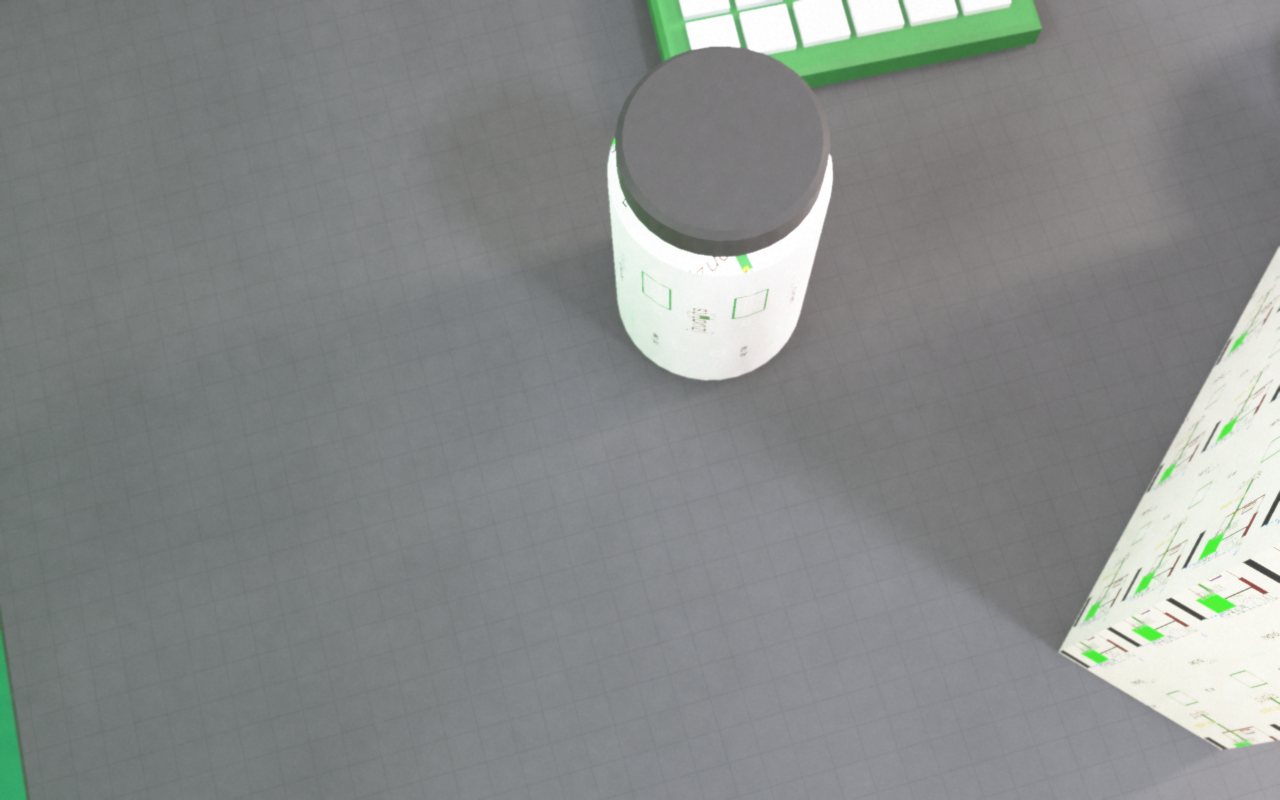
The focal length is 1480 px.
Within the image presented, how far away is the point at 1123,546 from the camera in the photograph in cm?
45.8

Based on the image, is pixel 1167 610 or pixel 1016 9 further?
pixel 1016 9

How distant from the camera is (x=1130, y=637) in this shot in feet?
1.33

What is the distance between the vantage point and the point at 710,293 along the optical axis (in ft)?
1.34

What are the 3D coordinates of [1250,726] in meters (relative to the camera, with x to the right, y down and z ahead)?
(0.171, 0.091, 0.414)

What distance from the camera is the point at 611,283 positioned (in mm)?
500

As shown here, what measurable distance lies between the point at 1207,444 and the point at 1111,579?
51mm

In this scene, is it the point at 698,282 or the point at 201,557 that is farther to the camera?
the point at 201,557

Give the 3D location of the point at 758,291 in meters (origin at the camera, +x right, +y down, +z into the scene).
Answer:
(0.033, -0.030, 0.412)

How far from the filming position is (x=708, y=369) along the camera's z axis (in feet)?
1.55

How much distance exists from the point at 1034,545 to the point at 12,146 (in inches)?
14.71

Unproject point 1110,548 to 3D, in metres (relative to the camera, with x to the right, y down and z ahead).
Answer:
(0.150, 0.047, 0.471)

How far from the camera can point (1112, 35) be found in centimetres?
52.4

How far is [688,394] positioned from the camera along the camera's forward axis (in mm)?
488

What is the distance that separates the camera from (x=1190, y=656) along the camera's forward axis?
1.282ft

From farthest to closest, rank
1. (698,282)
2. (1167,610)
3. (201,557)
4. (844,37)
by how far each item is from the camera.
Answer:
(844,37), (201,557), (698,282), (1167,610)

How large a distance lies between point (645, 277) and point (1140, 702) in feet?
0.67

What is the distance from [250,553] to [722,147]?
0.21 meters

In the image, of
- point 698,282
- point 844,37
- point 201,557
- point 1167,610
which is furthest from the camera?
point 844,37

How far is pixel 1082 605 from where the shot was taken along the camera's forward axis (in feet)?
1.53

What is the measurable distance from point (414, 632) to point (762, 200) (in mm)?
183

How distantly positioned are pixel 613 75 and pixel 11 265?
0.22 metres
